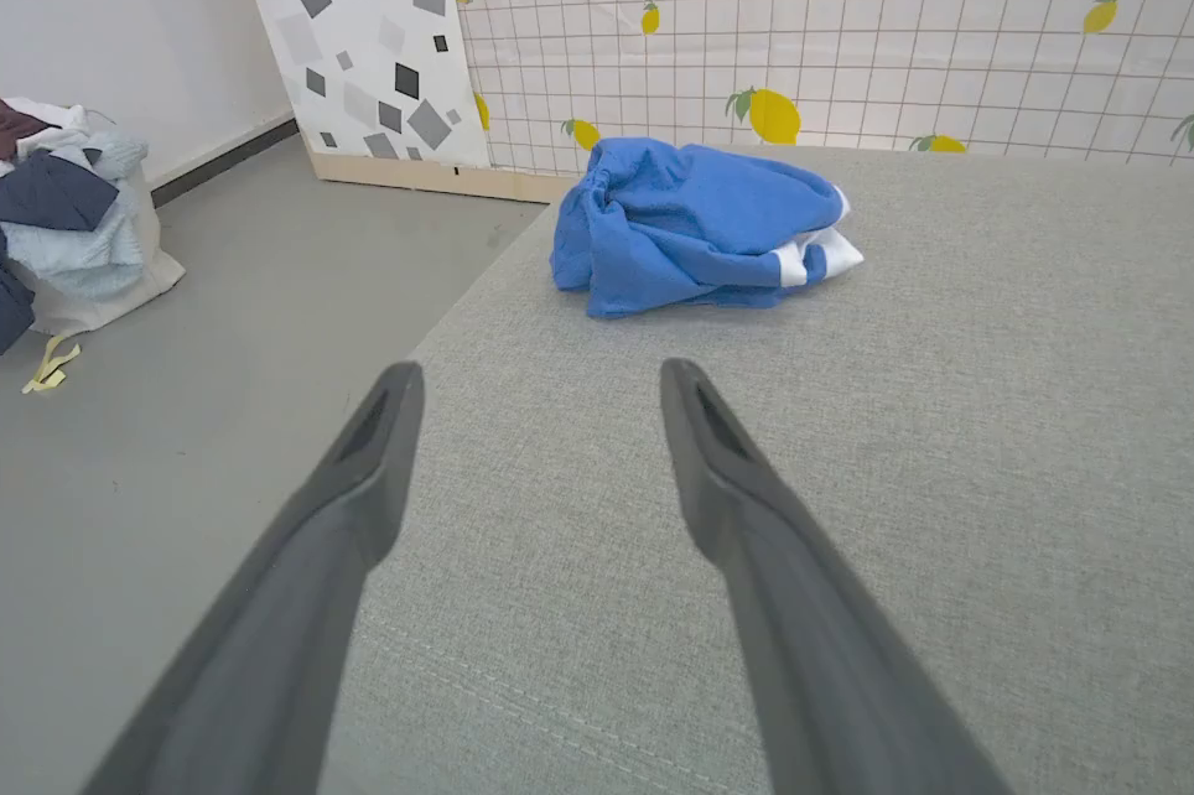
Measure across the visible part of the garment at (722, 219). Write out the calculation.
Actual size ≈ 16.0 cm
Edge pixels: (554, 232), (848, 210)
Apparent size = √((848 − 554)² + (232 − 210)²) = 295 px
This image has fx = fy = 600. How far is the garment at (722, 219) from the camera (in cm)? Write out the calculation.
Distance = focal length × actual size / apparent size = 600 × 16.0 / 295 = 32.5 cm
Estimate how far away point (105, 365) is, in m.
1.10
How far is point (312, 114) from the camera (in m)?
1.44
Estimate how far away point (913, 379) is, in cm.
28.5
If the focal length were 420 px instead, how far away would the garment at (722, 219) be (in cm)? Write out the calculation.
Distance = focal length × actual size / apparent size = 420 × 16.0 / 295 = 22.8 cm
